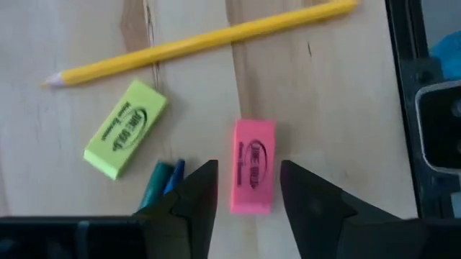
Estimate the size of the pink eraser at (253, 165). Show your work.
True size ≈ 4.7 cm
Opposite edges: (251, 212), (255, 120)
Size in the image = sqrt((255 - 251)^2 + (212 - 120)^2) = 92 px
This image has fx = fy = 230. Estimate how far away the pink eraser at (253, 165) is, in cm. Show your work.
Distance from the camera = focal length * true size / size in the image = 230 * 4.7 / 92 = 11.8 cm
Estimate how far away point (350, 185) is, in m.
0.13
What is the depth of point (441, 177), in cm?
12.5
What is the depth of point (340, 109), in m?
0.13
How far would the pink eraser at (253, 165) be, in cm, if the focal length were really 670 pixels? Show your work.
Distance from the camera = focal length * true size / size in the image = 670 * 4.7 / 92 = 34.2 cm
